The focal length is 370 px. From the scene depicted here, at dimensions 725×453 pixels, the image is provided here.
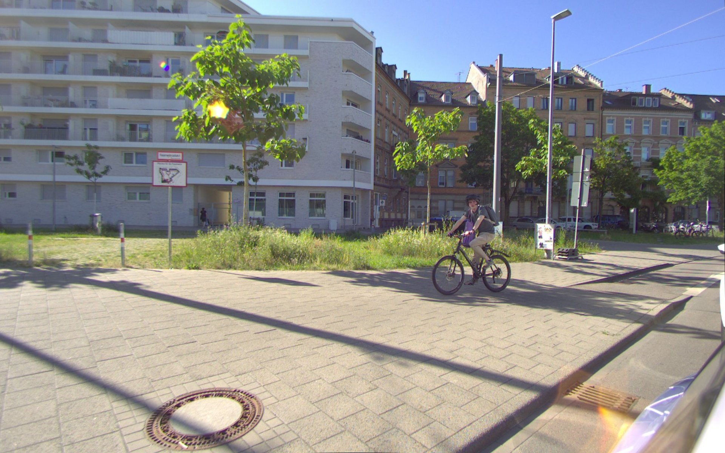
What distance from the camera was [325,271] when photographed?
842 centimetres

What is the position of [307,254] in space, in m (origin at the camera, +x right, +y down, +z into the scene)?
(-1.39, 0.85, 10.34)

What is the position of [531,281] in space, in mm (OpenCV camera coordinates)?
(3958, 1293, 8529)

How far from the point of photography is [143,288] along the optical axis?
6218 mm

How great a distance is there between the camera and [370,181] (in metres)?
36.9

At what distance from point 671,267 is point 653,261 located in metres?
0.56

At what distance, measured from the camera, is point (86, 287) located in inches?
242

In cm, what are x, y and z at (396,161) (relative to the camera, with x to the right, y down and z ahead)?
(147, -218, 1410)

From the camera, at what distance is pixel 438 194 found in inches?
1958

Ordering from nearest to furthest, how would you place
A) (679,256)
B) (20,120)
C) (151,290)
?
(151,290) < (679,256) < (20,120)

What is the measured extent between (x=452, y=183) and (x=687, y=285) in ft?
137

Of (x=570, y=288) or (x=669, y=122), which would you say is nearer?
(x=570, y=288)

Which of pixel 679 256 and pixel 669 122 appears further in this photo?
pixel 669 122

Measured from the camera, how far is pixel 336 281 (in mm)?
7481

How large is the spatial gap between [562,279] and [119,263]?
34.2ft

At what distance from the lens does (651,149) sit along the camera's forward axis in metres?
51.3

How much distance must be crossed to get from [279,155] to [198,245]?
343 cm

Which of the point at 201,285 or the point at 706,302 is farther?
the point at 706,302

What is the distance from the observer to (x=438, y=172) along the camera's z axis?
4971cm

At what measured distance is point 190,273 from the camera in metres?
7.71

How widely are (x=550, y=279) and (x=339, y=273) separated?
514 centimetres

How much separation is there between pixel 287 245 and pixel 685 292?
9253 mm

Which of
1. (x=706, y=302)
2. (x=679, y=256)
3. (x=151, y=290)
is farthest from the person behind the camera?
(x=679, y=256)
